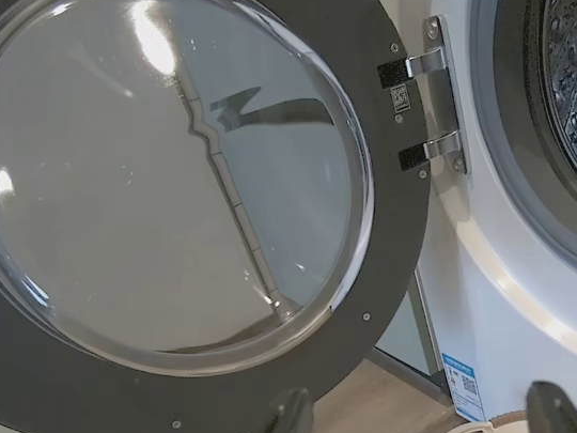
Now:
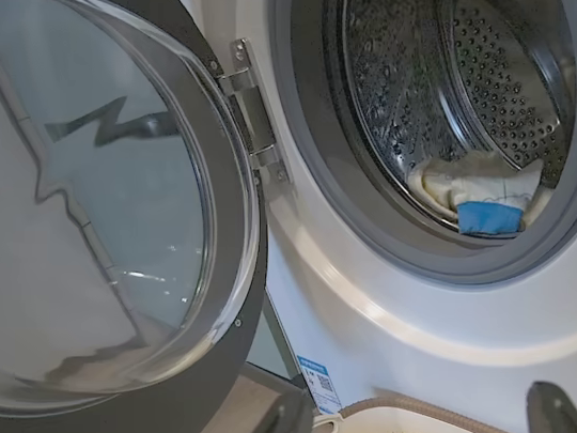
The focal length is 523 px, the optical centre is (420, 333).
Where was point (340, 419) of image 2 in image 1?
[490, 428]
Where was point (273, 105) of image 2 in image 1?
[461, 88]
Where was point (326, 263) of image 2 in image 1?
[496, 261]
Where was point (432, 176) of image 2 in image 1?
out of view
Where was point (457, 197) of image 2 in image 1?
out of view
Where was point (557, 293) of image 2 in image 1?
out of view
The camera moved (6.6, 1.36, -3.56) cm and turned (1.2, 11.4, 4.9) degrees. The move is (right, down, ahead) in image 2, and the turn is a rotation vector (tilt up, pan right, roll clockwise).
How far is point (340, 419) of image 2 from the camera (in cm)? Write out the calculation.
In image 1: (490, 428)
Lens distortion: small
Corrected for the turn = (490, 428) rotated by (-1.2, -11.4, -4.9) degrees = (394, 437)
Shift in x = 394 - 340 = 54 px
Pixels from centre = 394 - 420 = -26 px
Depth = (focal length * move right - pixels from centre * move ahead) / shift = (523 * 6.6 - (-26) * (-3.56)) / 54 = (3451.8 - 92.56) / 54 = 3359.24 / 54 = 62.2 cm
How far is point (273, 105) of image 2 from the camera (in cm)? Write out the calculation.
In image 1: (461, 88)
Lens distortion: small
Corrected for the turn = (461, 88) rotated by (-1.2, -11.4, -4.9) degrees = (336, 101)
Shift in x = 336 - 273 = 63 px
Pixels from centre = 336 - 420 = -84 px
Depth = (focal length * move right - pixels from centre * move ahead) / shift = (523 * 6.6 - (-84) * (-3.56)) / 63 = (3451.8 - 299.04) / 63 = 3152.76 / 63 = 50.0 cm
